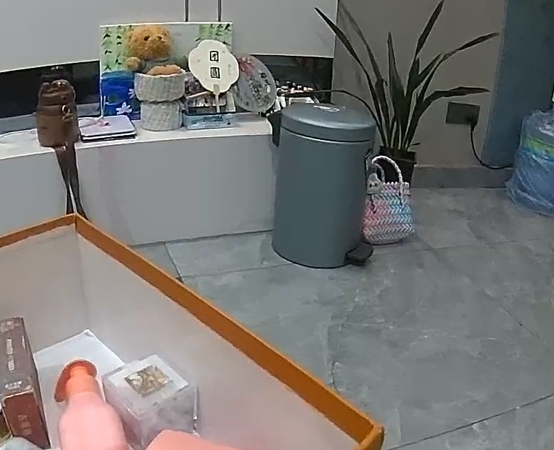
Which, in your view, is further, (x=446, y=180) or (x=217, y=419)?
(x=446, y=180)

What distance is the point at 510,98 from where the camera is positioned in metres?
2.092

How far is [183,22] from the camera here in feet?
4.934

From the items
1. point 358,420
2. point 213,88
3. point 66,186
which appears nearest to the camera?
point 358,420

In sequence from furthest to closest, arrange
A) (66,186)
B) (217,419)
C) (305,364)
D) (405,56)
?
(405,56), (66,186), (305,364), (217,419)

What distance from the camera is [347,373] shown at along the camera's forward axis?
1.057 m

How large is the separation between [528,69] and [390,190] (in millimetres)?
1069

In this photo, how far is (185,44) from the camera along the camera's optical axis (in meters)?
1.498

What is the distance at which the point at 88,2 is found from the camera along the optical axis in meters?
1.373

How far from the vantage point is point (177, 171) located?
1.419 meters

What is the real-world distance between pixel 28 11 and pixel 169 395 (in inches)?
54.08

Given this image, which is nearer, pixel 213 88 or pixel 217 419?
pixel 217 419

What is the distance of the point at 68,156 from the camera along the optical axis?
4.184 feet

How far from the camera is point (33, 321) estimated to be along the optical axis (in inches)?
15.79

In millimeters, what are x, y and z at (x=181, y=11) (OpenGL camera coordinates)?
(-258, 646, -1491)

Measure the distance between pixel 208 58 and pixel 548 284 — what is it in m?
1.209

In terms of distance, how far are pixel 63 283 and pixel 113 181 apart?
3.254 feet

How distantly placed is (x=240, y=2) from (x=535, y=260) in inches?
48.25

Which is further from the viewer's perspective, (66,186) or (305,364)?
(66,186)

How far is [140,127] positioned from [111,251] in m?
1.152

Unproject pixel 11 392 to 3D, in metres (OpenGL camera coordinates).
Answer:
(-0.164, -0.100, -0.292)

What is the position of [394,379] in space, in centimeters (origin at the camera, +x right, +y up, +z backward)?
(24.7, -30.7, -105.2)

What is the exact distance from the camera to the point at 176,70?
1409 millimetres
